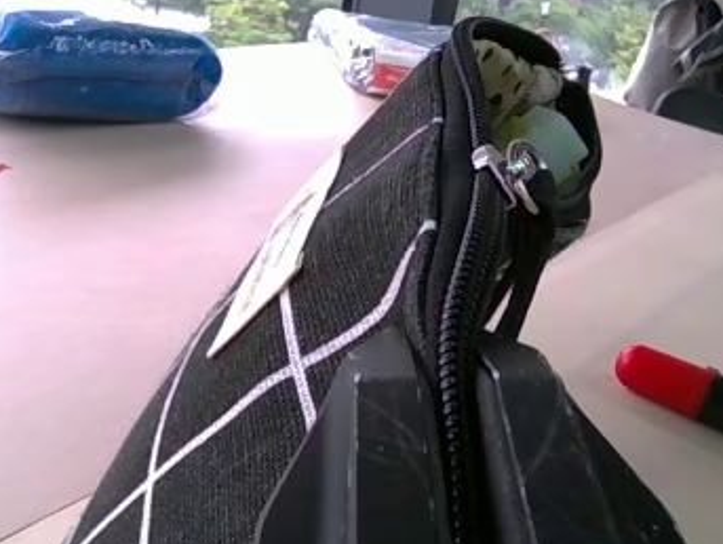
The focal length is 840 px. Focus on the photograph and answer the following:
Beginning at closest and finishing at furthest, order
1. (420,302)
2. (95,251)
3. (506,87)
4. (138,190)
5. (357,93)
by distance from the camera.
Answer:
(420,302)
(506,87)
(95,251)
(138,190)
(357,93)

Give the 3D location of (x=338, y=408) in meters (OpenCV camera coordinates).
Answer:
(-0.002, 0.013, 0.076)

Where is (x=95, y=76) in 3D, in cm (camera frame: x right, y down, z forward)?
(-13.6, -10.0, 43.2)

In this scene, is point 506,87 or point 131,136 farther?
point 131,136

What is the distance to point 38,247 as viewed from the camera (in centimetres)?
31.1

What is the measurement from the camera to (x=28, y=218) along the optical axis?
1.096 feet

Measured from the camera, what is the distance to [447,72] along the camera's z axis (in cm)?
14.2

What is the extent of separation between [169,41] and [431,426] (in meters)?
0.418

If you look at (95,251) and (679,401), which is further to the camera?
(95,251)

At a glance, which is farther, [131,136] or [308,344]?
[131,136]

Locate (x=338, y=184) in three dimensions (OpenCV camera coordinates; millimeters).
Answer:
(-4, -16, 152)

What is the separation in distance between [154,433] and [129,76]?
339mm

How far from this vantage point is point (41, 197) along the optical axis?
35.3cm

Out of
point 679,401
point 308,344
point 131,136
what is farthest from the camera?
point 131,136

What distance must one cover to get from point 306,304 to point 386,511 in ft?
0.222

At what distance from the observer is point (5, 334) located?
258mm

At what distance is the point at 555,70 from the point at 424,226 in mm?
79

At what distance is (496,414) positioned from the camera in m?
0.073

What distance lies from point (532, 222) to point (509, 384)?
2.00 inches

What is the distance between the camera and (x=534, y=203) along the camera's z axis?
0.401 ft

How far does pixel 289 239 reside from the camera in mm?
154

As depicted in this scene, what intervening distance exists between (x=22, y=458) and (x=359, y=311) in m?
0.137

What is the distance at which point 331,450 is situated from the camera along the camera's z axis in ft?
0.232
